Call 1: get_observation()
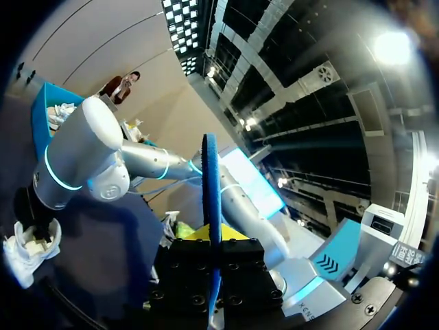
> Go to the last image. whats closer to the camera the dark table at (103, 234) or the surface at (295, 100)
the dark table at (103, 234)
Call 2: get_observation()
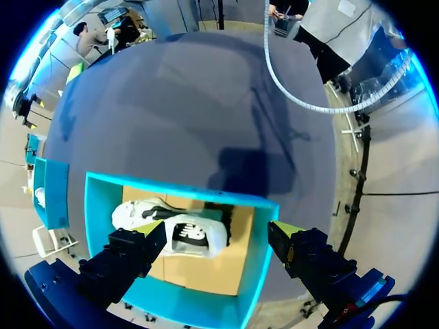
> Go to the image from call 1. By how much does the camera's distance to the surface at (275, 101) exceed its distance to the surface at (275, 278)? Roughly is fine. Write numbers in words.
fourteen feet
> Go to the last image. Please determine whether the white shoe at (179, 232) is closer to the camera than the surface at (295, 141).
yes
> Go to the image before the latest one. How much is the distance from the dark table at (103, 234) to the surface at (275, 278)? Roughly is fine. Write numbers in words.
two feet
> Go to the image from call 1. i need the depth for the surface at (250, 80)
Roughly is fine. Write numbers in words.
seventeen feet
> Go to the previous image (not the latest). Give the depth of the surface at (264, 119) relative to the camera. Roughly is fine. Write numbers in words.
twenty feet
